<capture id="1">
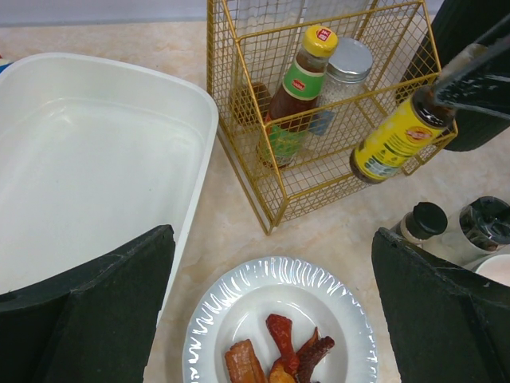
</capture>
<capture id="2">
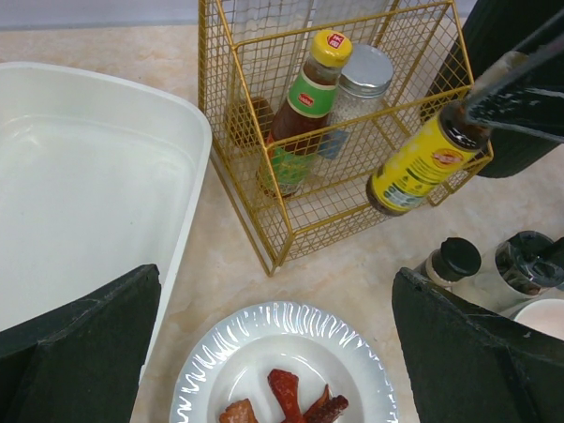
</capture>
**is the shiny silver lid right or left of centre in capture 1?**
right

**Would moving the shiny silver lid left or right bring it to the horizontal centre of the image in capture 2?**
left

